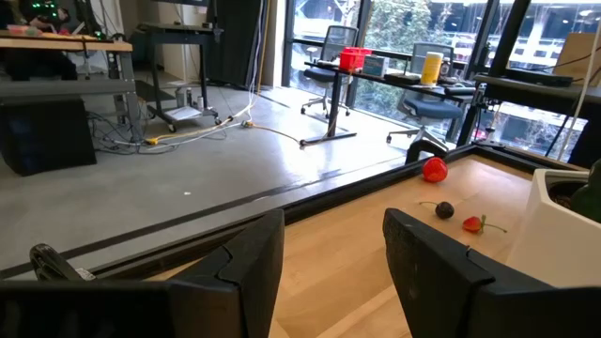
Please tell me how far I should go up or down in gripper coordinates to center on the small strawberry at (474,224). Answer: Down by 16.1 centimeters
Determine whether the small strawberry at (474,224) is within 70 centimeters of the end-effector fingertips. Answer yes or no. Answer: Yes
